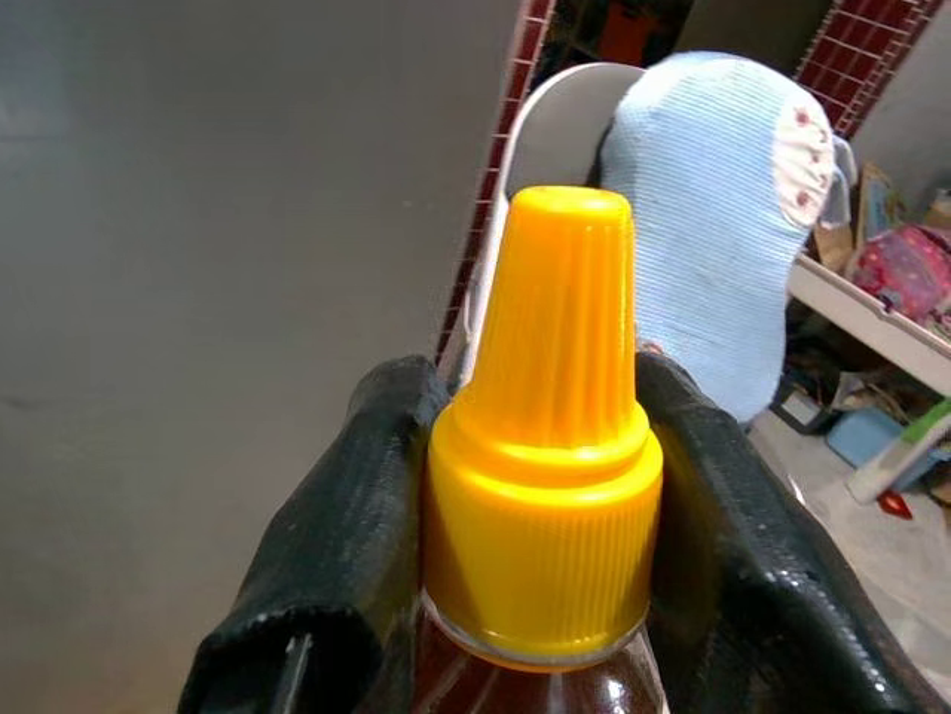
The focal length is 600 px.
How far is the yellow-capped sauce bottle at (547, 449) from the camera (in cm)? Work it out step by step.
Actual span ≈ 2.7 cm
Edge pixels: (430, 449), (660, 449)
Apparent span = 660 - 430 = 230 px
Distance = focal length * actual span / apparent span = 600 * 2.7 / 230 = 7.0 cm
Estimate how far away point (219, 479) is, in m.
0.345
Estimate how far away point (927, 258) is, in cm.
122.1
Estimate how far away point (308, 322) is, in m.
0.308
